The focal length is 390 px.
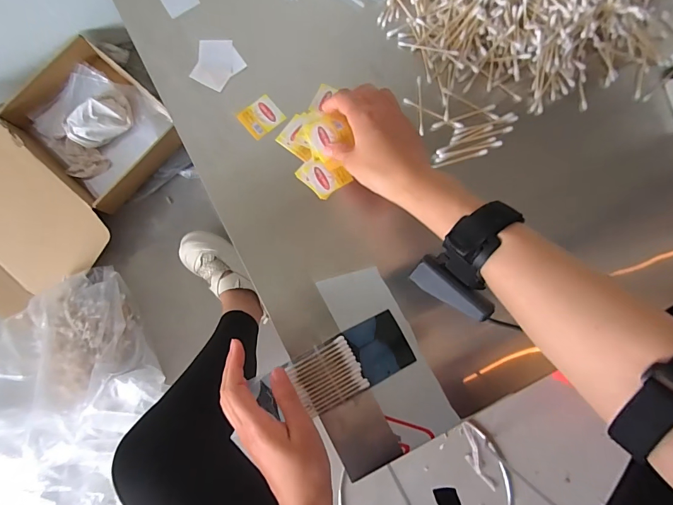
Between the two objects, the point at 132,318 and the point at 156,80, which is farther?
the point at 132,318

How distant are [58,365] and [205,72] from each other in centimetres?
62.0

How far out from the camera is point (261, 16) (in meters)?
0.447

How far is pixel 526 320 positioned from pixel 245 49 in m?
0.404

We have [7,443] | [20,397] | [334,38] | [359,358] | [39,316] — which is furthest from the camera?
[20,397]

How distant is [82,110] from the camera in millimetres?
806

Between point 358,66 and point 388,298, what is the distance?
0.873ft

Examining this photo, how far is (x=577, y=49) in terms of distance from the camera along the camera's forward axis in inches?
17.79

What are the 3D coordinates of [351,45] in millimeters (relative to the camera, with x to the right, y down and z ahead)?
(15, -240, 446)

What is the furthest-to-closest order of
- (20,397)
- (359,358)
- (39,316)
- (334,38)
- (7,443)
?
(20,397) > (39,316) > (7,443) > (334,38) > (359,358)

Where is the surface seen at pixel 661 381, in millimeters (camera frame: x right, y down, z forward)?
(175, 70, 225)

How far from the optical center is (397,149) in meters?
0.341

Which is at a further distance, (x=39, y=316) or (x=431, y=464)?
(x=431, y=464)

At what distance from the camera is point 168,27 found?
43.2cm

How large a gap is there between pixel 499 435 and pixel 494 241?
72.1cm

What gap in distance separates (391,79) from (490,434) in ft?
2.464

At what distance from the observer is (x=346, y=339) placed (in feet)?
1.334

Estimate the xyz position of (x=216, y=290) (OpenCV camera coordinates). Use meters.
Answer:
(-0.244, 0.075, 0.758)

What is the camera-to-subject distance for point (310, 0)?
0.450 meters

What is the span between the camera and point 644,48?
0.473 m

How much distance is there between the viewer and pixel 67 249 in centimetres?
84.6

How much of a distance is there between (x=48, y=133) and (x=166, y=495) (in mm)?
877

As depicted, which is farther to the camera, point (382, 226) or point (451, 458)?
point (451, 458)
